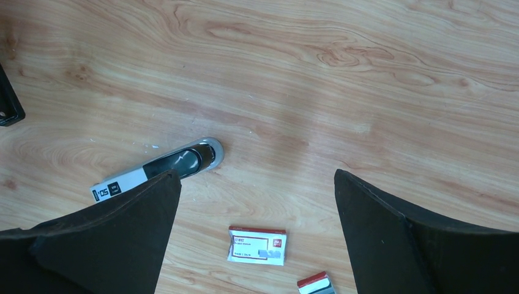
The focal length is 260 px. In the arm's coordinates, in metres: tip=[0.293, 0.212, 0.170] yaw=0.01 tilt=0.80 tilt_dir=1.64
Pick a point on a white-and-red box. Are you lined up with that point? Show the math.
White-and-red box: pixel (258, 244)
Where the gripper would land if it went straight down: (261, 150)
Offset right in the picture ≈ -0.004 m
Offset up in the picture ≈ -0.109 m
Picture right, in the arm's axes = (cos(yaw), sin(yaw)) = (cos(0.01), sin(0.01)) = (1.000, 0.010)
Picture up, in the arm's axes = (-sin(yaw), cos(yaw)) = (-0.010, 1.000)
Move = offset right × picture right + offset up × picture up = -0.004 × (1.000, 0.010) + (-0.109) × (-0.010, 1.000) = (-0.003, -0.109) m
Goal = tip + move = (0.293, 0.212) + (-0.003, -0.109) = (0.290, 0.103) m
Distance to move = √((-0.003)² + (-0.109)²) = 0.109 m
Lined up (within 0.02 m)? 0.109 ≥ 0.02, so no
